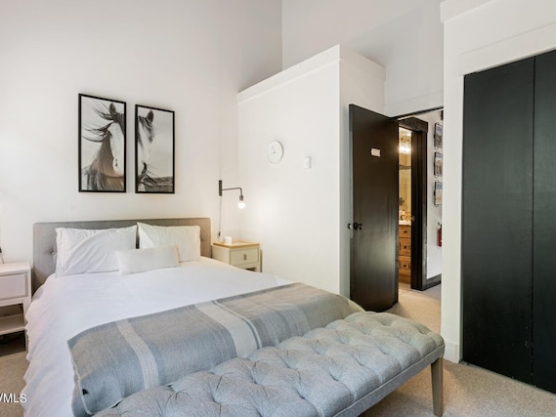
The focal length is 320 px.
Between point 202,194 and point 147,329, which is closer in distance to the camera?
point 147,329

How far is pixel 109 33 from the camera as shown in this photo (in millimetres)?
3168

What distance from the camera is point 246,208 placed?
417 centimetres

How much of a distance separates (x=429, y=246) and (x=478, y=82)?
272 cm

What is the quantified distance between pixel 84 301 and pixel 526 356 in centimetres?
280

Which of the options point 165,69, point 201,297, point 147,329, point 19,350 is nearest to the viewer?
point 147,329

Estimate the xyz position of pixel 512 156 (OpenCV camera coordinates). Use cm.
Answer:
(154, -34, 215)

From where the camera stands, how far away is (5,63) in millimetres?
2647

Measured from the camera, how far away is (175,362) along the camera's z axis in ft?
4.26

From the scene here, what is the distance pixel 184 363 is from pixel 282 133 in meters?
2.78

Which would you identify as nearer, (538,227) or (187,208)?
(538,227)

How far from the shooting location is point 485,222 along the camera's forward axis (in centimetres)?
227

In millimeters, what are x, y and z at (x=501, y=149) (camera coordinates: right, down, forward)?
(1498, -393, 2190)

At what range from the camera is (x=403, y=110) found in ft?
11.1

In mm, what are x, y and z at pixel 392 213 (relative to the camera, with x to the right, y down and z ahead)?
(1269, 55, 3600)

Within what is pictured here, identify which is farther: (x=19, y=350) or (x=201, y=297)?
(x=19, y=350)

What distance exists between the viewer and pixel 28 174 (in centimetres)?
277

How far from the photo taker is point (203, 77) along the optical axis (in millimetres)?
3863

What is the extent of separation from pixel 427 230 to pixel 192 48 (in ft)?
12.5

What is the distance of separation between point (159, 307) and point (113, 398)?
0.68m

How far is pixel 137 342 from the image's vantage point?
4.43 ft

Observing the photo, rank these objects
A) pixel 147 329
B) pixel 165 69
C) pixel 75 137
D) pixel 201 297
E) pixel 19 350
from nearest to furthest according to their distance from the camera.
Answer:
1. pixel 147 329
2. pixel 201 297
3. pixel 19 350
4. pixel 75 137
5. pixel 165 69

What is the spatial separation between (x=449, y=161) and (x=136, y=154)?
293 centimetres
